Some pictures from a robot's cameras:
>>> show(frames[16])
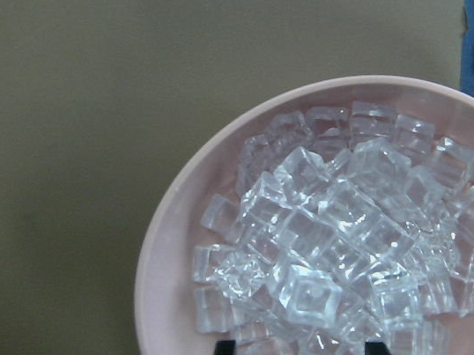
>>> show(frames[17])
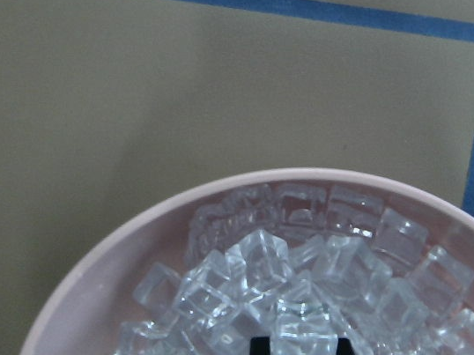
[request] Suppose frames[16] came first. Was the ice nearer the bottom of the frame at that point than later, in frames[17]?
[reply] No
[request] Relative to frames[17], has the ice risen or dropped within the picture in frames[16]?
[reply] Risen
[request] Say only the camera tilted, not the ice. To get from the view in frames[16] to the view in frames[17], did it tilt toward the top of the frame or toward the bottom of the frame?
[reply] Toward the top of the frame
